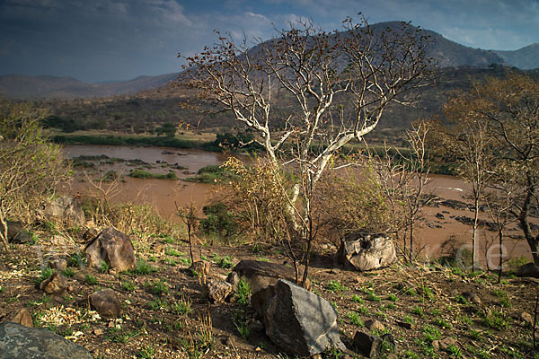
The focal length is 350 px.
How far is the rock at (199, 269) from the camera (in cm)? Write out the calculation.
Endpoints: (189, 268), (210, 268)
Physical size ~ 28.3 cm
Size in the image = 210 - 189 = 21 px
Distance from the camera = focal length * physical size / size in the image = 350 * 28.3 / 21 = 471.7 cm
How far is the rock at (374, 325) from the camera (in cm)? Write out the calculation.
Endpoints: (364, 324), (384, 327)
Physical size ~ 22.6 cm
Size in the image = sqrt((384 - 364)**2 + (327 - 324)**2) = 20 px
Distance from the camera = focal length * physical size / size in the image = 350 * 22.6 / 20 = 395.5 cm
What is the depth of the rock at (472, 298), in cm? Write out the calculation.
Endpoints: (461, 293), (481, 302)
Physical size ~ 30.2 cm
Size in the image = sqrt((481 - 461)**2 + (302 - 293)**2) = 22 px
Distance from the camera = focal length * physical size / size in the image = 350 * 30.2 / 22 = 480.5 cm
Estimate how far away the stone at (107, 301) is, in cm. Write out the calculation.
Endpoints: (89, 303), (121, 303)
Physical size ~ 30.2 cm
Size in the image = 121 - 89 = 32 px
Distance from the camera = focal length * physical size / size in the image = 350 * 30.2 / 32 = 330.3 cm
